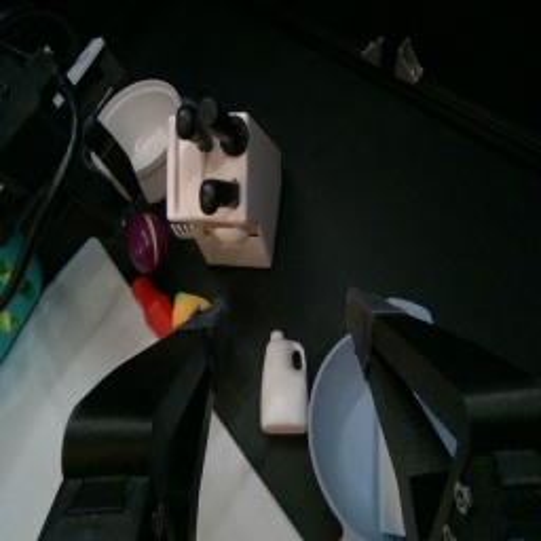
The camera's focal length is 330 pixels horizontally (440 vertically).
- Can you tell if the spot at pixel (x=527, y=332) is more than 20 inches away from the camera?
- No
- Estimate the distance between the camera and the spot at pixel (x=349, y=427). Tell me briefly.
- Roughly 10.6 inches.
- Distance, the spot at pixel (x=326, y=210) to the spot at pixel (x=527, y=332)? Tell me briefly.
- roughly 7.8 inches
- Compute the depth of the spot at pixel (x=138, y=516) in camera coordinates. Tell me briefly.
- Looks like 2.6 inches.
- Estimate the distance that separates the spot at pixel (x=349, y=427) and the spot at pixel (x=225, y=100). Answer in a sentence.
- It comes to 14.2 inches.
